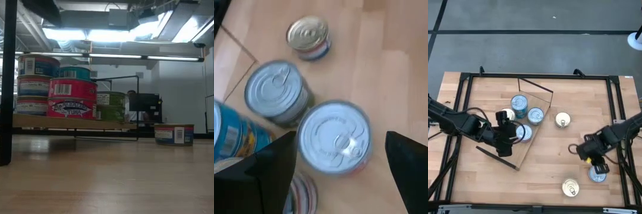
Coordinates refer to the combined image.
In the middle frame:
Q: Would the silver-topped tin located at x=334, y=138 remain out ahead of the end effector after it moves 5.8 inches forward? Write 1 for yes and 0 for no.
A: 0
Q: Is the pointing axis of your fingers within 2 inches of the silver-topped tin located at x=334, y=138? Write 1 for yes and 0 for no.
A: 1
